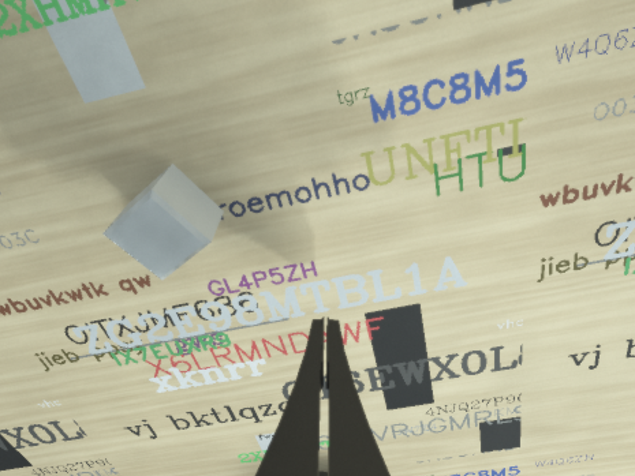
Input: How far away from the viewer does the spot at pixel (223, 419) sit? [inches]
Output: 7.9 inches
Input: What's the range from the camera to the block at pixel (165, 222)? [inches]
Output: 4.7 inches
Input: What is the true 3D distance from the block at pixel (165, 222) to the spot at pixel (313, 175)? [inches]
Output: 1.9 inches
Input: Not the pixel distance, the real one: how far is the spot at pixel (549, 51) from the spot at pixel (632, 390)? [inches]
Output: 6.5 inches
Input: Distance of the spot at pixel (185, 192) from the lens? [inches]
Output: 5.1 inches
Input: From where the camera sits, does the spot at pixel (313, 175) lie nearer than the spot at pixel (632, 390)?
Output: yes
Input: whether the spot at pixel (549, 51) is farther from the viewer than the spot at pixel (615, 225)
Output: no
